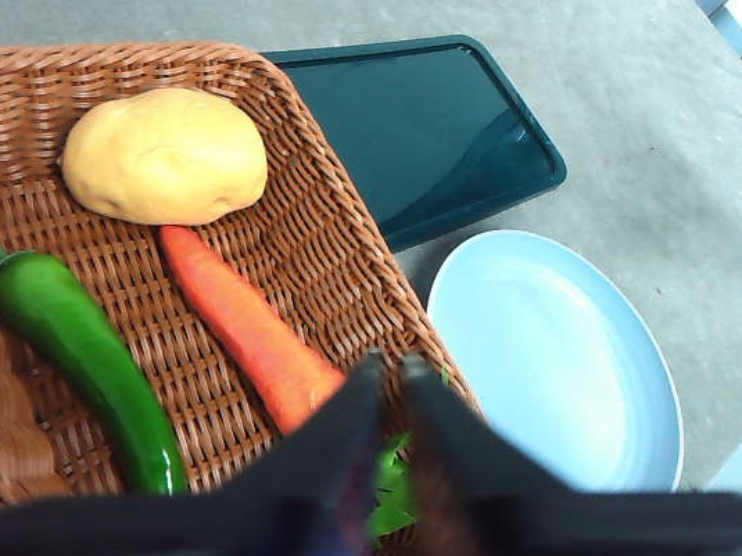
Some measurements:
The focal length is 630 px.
**Question:** If I poke the right side of the carrot, as seen in the image, does it move closer to the green pepper @ (79, 340)?
A. no
B. yes
**Answer:** B

**Question:** If the camera pans right, will the green pepper @ (79, 340) drift toward the middle of the frame?
A. yes
B. no
**Answer:** B

**Question:** If the gripper must move away from the potato, should it shift left or right in this view?
A. right
B. left
**Answer:** A

